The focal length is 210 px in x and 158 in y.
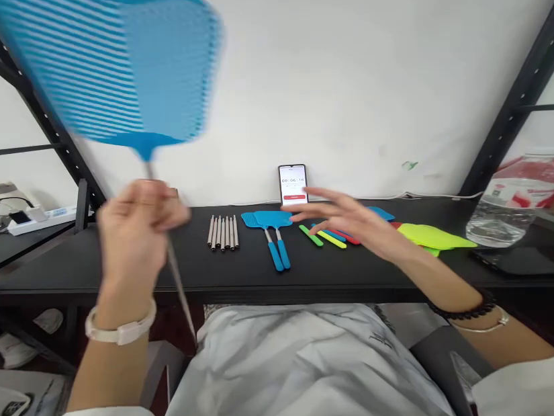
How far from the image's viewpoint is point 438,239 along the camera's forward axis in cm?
46.1

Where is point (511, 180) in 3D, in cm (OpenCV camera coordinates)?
(37.0, -5.8, 39.2)

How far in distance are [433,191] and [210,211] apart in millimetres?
685

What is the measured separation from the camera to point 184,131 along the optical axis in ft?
0.463

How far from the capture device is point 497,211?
1.484ft

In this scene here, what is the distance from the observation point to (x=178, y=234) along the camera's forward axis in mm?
506

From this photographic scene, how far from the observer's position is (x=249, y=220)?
55.4 centimetres

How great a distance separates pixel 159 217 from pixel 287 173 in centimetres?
49.4

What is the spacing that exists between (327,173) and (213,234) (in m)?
0.412

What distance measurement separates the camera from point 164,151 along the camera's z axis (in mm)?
604

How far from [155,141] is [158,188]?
47 mm

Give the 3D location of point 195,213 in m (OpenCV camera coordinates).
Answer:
(-0.249, 0.024, 0.622)

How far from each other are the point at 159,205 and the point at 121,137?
0.072 m

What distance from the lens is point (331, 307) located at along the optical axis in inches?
19.48

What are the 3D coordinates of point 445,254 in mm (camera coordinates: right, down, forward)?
(303, 113, 437)

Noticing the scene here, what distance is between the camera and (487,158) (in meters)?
0.644

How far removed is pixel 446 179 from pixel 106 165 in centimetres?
103.9

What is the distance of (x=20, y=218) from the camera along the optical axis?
54.5 cm
